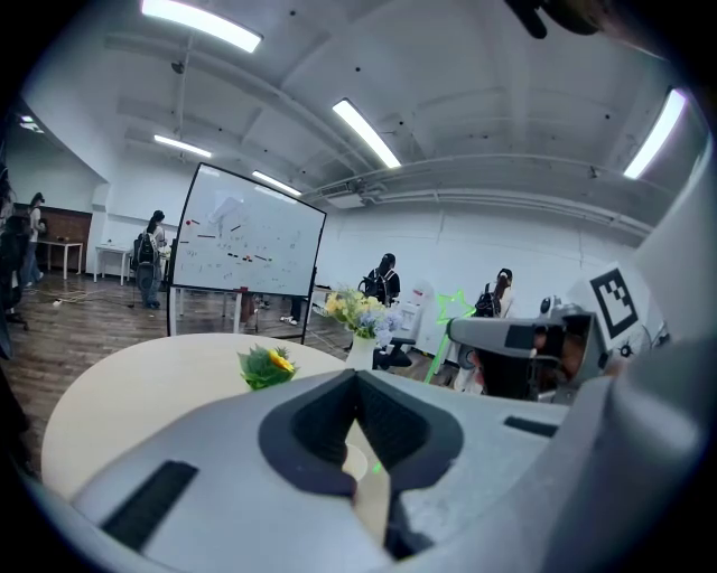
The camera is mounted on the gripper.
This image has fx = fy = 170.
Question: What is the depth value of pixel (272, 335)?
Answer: 232.4 cm.

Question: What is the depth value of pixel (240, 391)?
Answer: 38.8 cm.

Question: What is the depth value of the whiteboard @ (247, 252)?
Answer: 116.9 cm.

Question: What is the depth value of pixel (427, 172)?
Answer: 260.4 cm.

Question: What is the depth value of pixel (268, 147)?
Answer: 265.1 cm.

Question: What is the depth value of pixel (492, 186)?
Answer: 205.5 cm.

